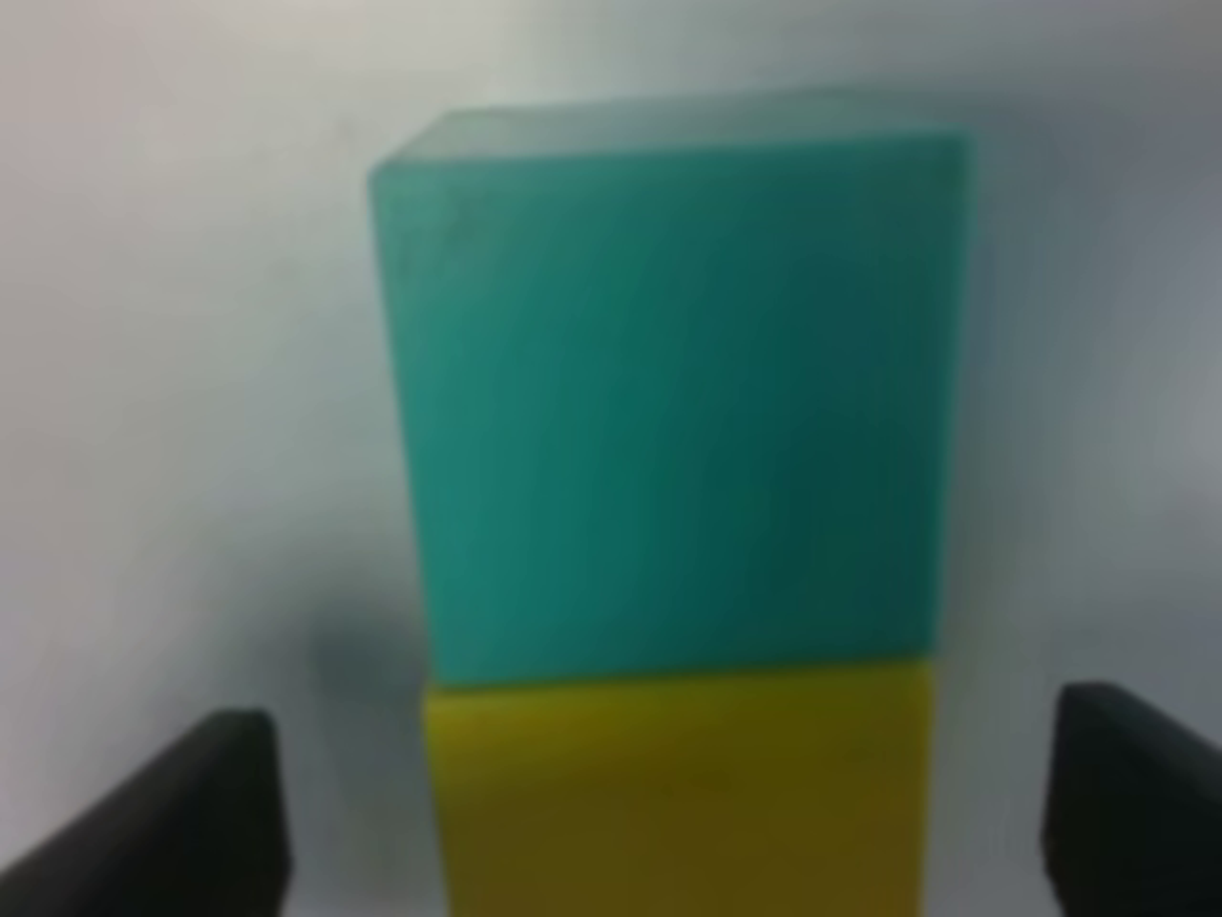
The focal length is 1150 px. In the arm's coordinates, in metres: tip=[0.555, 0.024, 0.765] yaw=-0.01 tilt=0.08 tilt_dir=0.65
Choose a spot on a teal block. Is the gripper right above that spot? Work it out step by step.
Teal block: at (669, 383)
Going straight down, the gripper lands at: (651, 761)
Offset right in the picture ≈ 0.000 m
Offset up in the picture ≈ 0.046 m
Picture right, in the arm's axes = (cos(yaw), sin(yaw)) = (cos(-0.01), sin(-0.01)) = (1.000, -0.010)
Picture up, in the arm's axes = (-sin(yaw), cos(yaw)) = (0.010, 1.000)
Move = offset right · picture right + offset up · picture up = 0.000 · (1.000, -0.010) + 0.046 · (0.010, 1.000) = (0.000, 0.046) m
Goal = tip + move = (0.555, 0.024) + (0.000, 0.046) = (0.555, 0.070) m
Length of the move = √(0.000² + 0.046²) = 0.046 m
Lined up (within 0.02 m)? 0.046 ≥ 0.02, so no
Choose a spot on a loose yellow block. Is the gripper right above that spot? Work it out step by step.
Loose yellow block: at (678, 791)
Going straight down, the gripper lands at: (651, 761)
Offset right in the picture ≈ 0.001 m
Offset up in the picture ≈ 0.009 m (as if seen from straight overhead; perspective puts the point's pixel below the landing spot)
Picture right, in the arm's axes = (cos(yaw), sin(yaw)) = (cos(-0.01), sin(-0.01)) = (1.000, -0.010)
Picture up, in the arm's axes = (-sin(yaw), cos(yaw)) = (0.010, 1.000)
Move = offset right · picture right + offset up · picture up = 0.001 · (1.000, -0.010) + 0.009 · (0.010, 1.000) = (0.001, 0.009) m
Goal = tip + move = (0.555, 0.024) + (0.001, 0.009) = (0.556, 0.033) m
Length of the move = √(0.001² + 0.009²) = 0.009 m
Lined up (within 0.02 m)? 0.009 < 0.02, so yes
